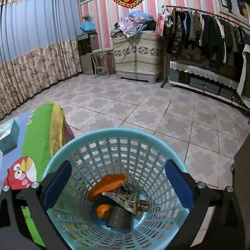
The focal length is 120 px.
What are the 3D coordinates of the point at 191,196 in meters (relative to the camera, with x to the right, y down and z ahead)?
(0.045, 0.046, 0.059)

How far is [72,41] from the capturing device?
2.080 m

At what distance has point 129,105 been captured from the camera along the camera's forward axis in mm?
1299

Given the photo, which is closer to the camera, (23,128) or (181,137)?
(23,128)

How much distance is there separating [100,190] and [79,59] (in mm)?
3022

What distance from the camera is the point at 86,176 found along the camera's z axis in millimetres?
269

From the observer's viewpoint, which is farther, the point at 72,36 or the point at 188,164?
the point at 72,36

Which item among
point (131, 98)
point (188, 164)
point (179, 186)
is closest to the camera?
point (179, 186)

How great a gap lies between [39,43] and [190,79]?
9.417 feet

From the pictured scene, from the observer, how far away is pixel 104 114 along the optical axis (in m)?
1.197

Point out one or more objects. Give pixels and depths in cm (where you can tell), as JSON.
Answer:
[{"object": "crumpled brown scrap", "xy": [143, 206], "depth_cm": 28.5}, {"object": "turquoise mesh basket", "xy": [117, 132]}, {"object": "printed wrapper", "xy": [127, 198], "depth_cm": 28.4}, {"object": "long orange peel", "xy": [106, 185], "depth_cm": 28.3}]

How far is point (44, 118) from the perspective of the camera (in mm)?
340

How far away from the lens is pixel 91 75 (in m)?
2.445

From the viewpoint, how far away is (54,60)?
197.9 centimetres

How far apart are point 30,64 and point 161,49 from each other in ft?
8.009

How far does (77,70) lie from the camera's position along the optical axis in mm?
2575

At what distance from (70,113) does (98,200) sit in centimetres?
116.4

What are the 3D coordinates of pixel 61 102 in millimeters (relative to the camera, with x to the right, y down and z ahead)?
(-903, -321, 1499)
